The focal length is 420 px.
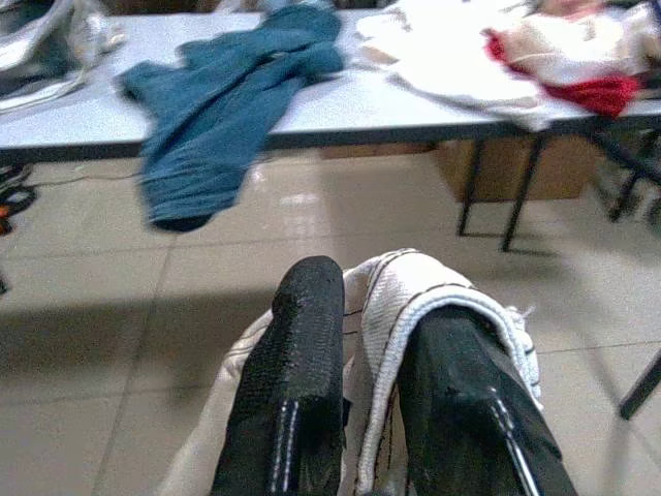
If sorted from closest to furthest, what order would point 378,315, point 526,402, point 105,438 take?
point 526,402 < point 378,315 < point 105,438

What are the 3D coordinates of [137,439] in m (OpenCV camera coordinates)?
(-0.407, 0.401, 0.871)

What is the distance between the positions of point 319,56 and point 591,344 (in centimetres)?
95.6

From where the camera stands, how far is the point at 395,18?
666mm

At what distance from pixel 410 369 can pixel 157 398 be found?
101.5 cm

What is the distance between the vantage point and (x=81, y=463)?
839mm

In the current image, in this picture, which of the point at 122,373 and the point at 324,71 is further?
the point at 122,373

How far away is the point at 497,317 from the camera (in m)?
0.07

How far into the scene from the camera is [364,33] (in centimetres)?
67.4

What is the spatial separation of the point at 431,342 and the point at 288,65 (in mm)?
449

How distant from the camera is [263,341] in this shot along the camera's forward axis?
0.07m

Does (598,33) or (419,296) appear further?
(598,33)

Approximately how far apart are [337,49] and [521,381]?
1.662 ft

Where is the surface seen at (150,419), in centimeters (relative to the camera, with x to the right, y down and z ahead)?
(-39.5, 37.1, 90.3)

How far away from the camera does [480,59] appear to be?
0.51 meters

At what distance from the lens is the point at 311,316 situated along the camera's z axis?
68 mm

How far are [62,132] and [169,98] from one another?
11.5cm

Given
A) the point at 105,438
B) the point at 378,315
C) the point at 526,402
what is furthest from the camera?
the point at 105,438

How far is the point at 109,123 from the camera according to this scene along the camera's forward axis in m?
0.45

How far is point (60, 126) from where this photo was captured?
0.44 meters

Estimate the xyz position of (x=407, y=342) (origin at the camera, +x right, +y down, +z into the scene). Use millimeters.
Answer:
(12, 16, 70)

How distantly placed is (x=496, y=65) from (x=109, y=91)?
47.1 centimetres

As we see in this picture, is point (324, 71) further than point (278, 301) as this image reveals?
Yes
